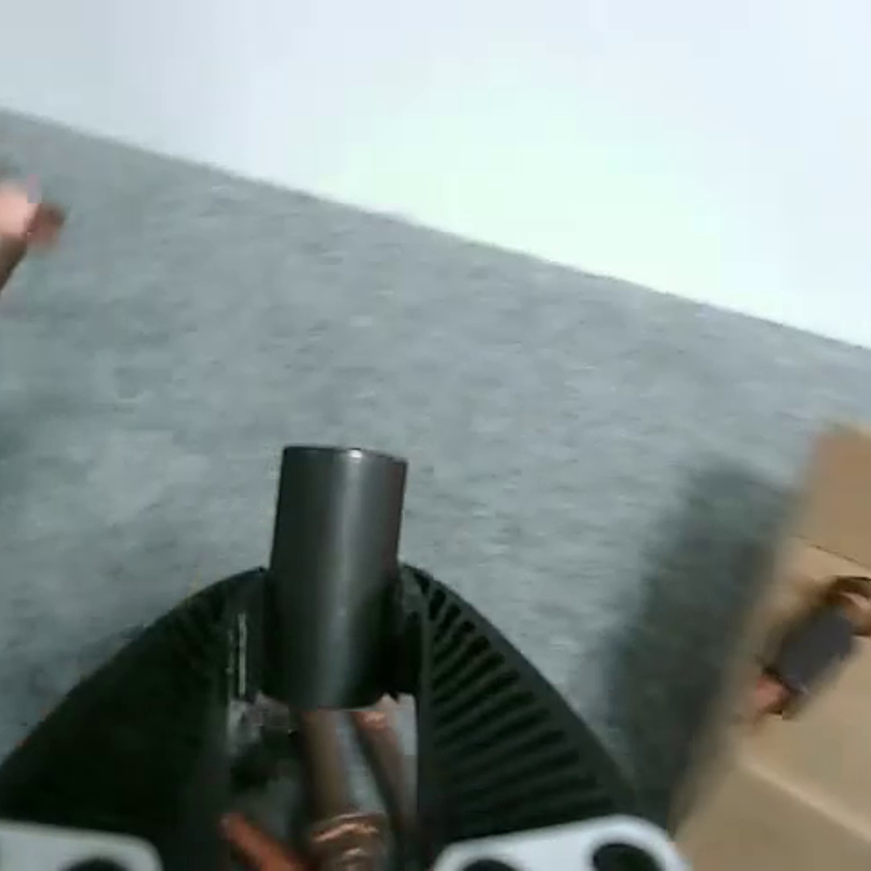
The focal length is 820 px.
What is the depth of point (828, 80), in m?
0.354
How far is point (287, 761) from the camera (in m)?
0.205
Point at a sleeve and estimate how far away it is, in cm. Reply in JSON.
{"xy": [338, 565], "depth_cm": 12.2}
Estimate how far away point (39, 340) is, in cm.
33.7
